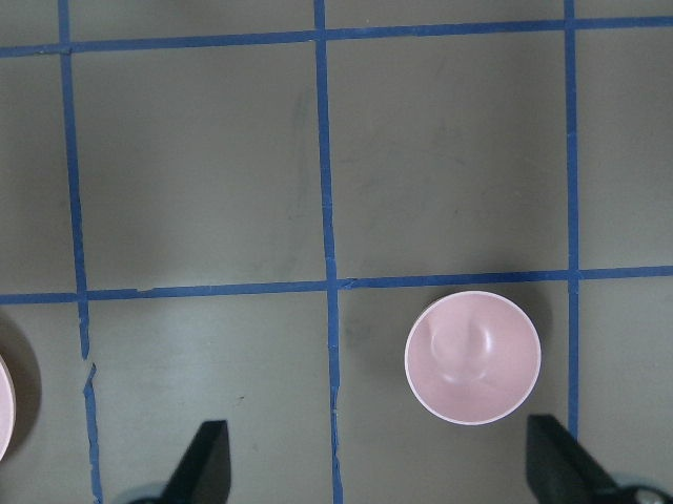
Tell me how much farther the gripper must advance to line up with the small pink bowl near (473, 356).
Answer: about 12.2 in
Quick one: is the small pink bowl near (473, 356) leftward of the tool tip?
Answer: no
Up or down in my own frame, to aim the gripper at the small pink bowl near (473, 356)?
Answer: down
